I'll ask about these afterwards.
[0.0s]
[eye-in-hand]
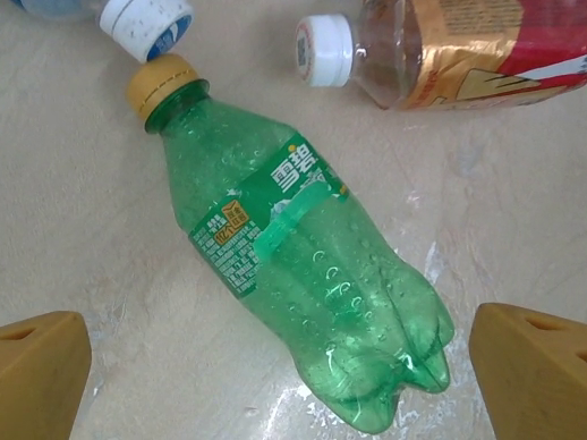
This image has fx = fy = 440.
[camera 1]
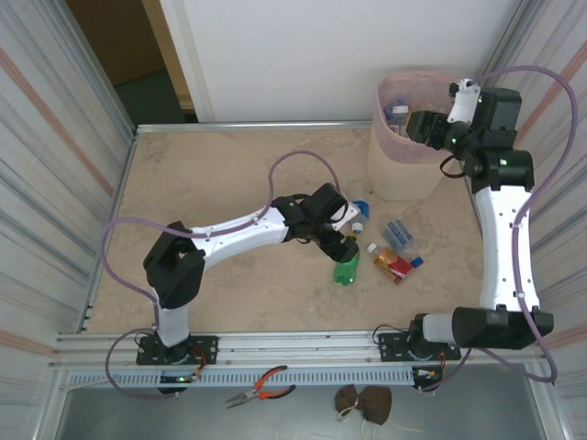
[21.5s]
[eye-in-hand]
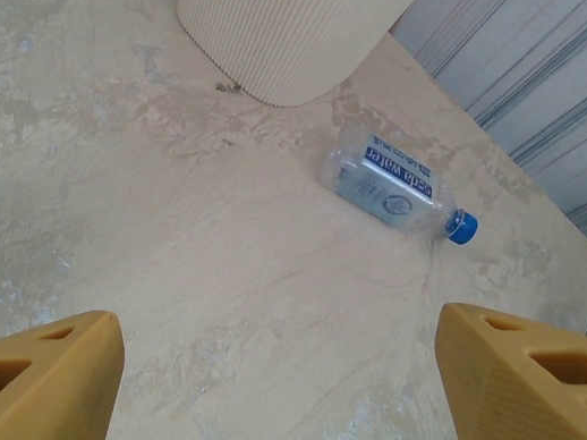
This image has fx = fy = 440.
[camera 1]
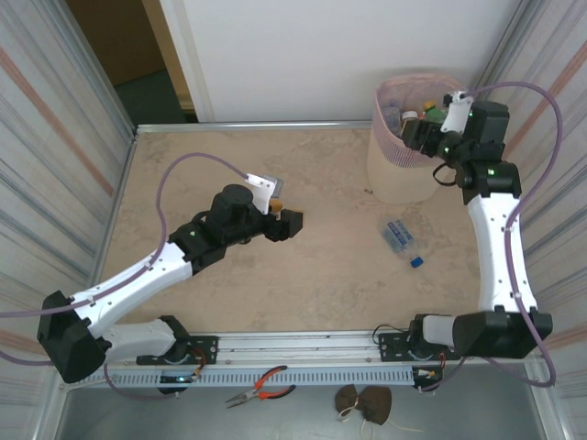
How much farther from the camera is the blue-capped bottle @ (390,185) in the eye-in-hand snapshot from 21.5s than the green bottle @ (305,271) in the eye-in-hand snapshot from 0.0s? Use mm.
260
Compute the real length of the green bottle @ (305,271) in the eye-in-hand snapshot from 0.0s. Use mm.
153
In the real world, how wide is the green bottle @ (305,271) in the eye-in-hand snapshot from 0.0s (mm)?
57
